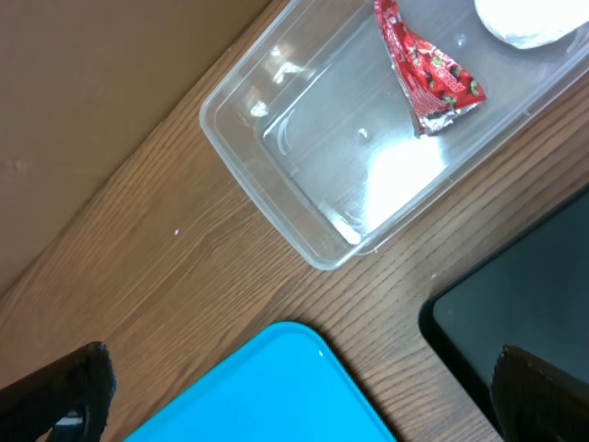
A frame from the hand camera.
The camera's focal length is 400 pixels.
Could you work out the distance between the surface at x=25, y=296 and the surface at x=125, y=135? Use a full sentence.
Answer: Going straight from the surface at x=25, y=296 to the surface at x=125, y=135 covers 31 cm.
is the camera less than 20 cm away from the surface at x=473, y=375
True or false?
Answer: False
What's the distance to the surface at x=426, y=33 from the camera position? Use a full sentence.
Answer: The surface at x=426, y=33 sits 37 cm from the camera.
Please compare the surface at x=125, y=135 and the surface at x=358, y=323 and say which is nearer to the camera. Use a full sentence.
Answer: Looking at the surface at x=125, y=135 and the surface at x=358, y=323, the camera sits closer to the surface at x=358, y=323.
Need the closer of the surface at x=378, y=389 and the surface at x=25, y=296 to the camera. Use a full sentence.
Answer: Weighing the surface at x=378, y=389 against the surface at x=25, y=296 for camera distance, the nearer is the surface at x=378, y=389.
